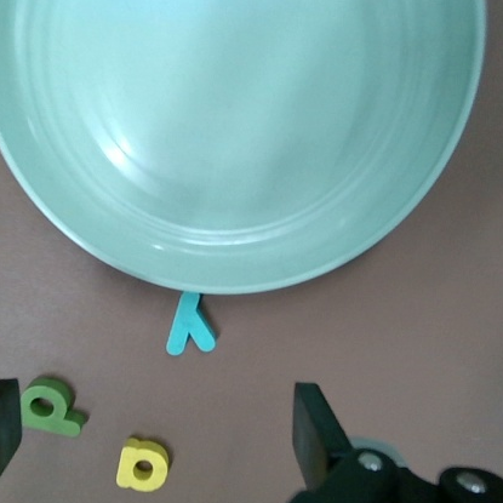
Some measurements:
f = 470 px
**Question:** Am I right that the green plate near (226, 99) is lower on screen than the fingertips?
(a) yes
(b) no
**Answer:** b

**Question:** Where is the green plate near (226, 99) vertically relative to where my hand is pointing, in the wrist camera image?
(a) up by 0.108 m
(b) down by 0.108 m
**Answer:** a

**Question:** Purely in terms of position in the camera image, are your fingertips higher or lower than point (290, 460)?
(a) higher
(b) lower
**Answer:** a

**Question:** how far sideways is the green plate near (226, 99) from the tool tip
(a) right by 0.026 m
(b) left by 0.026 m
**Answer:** a

